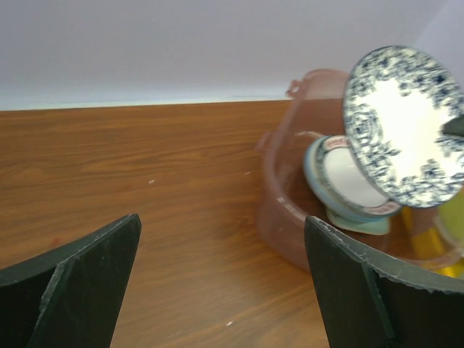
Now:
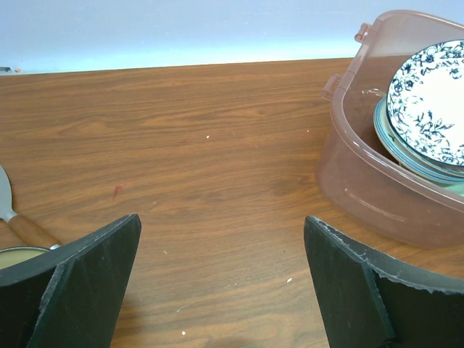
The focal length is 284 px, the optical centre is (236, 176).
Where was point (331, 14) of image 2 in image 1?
[268, 63]
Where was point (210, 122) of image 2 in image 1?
[154, 166]
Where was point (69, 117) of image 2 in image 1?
[0, 162]
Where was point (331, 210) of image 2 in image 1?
[268, 251]
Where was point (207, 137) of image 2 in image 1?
[151, 182]
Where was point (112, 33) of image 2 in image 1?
[50, 74]
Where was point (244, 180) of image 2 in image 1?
[187, 226]
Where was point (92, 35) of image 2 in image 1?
[27, 75]
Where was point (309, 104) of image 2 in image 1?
[249, 146]
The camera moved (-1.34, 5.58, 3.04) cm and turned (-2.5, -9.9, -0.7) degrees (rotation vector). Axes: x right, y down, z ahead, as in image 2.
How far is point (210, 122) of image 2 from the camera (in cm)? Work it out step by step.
Same point in image 1: (154, 166)
Lens distortion: small
Without the rotation = (154, 166) rotated by (2.5, 9.9, 0.7) degrees = (205, 153)
Shift in y = 153 - 122 = 31 px
Pixels from centre = 153 - 176 = -23 px
Depth = (focal length · move down - pixels from centre · move ahead) / shift = (284 · 5.58 - (-23) · 3.04) / 31 = (1584.72 - (-69.92)) / 31 = 1654.64 / 31 = 53.4 cm
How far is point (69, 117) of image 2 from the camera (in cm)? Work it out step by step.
Same point in image 1: (0, 162)
Lens distortion: small
Without the rotation = (0, 162) rotated by (2.5, 9.9, 0.7) degrees = (73, 150)
Shift in y = 150 - 117 = 33 px
Pixels from centre = 150 - 176 = -26 px
Depth = (focal length · move down - pixels from centre · move ahead) / shift = (284 · 5.58 - (-26) · 3.04) / 33 = (1584.72 - (-79.04)) / 33 = 1663.76 / 33 = 50.4 cm
